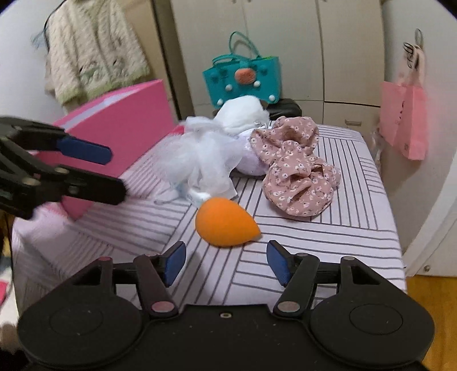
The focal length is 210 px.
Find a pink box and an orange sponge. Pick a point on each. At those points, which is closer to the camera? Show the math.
Pink box: pixel (127, 120), depth ≈ 30.0 cm
Orange sponge: pixel (222, 223), depth ≈ 16.3 cm
Depths: 16.3 < 30.0
Answer: orange sponge
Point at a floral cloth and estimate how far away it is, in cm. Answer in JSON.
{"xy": [300, 183], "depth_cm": 17.6}
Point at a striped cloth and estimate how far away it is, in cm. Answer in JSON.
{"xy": [51, 246], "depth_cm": 20.2}
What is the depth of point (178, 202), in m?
0.233
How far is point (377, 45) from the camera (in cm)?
62.1
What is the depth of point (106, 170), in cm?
27.8
